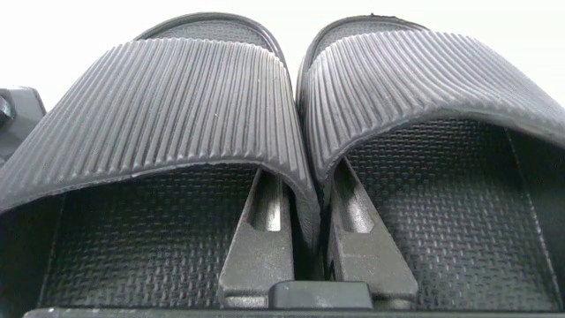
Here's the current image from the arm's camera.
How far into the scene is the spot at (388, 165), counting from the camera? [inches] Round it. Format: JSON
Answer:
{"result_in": 5}
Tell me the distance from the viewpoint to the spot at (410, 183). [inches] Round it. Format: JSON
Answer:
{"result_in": 5}
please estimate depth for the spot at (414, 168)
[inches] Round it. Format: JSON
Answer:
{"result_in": 5}
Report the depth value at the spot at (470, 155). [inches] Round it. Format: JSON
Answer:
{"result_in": 5}
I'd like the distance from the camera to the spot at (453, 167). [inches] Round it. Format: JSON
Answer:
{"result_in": 5}
